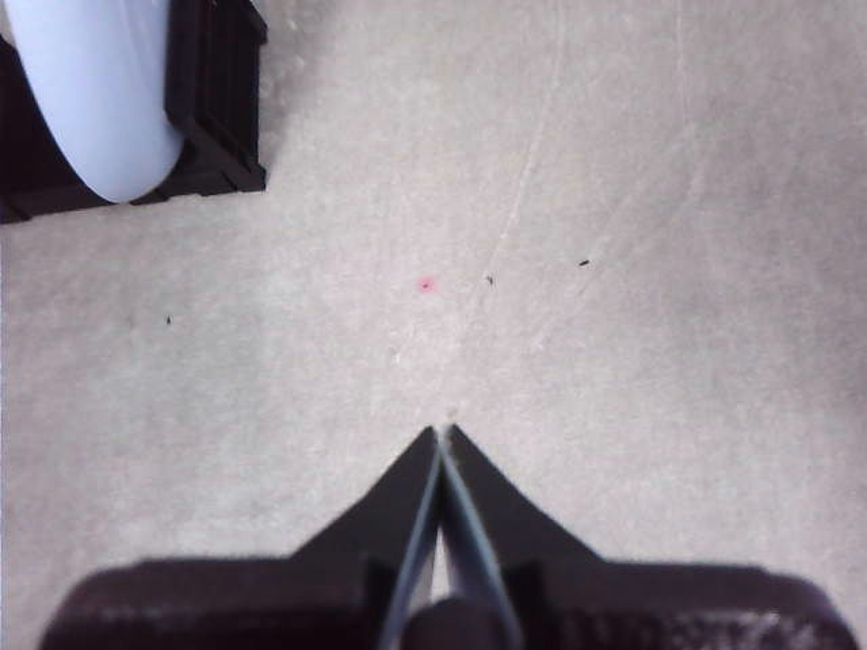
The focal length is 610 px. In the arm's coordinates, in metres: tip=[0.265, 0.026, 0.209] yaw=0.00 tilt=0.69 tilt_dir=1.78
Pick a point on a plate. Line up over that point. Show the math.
Plate: pixel (95, 95)
Going straight down, the gripper lands at: (504, 482)
Gap right in the picture ≈ -0.161 m
Gap up in the picture ≈ 0.152 m
Picture right, in the arm's axes = (cos(yaw), sin(yaw)) = (cos(0.00), sin(0.00)) = (1.000, 0.000)
Picture up, in the arm's axes = (-sin(yaw), cos(yaw)) = (0.000, 1.000)
Move = gap right × picture right + gap up × picture up = -0.161 × (1.000, 0.000) + 0.152 × (0.000, 1.000) = (-0.161, 0.152) m
Goal = tip + move = (0.265, 0.026) + (-0.161, 0.152) = (0.104, 0.178) m
Distance to move = √((-0.161)² + 0.152²) = 0.221 m
Lined up already (within 0.02 m)? 0.221 ≥ 0.02, so no
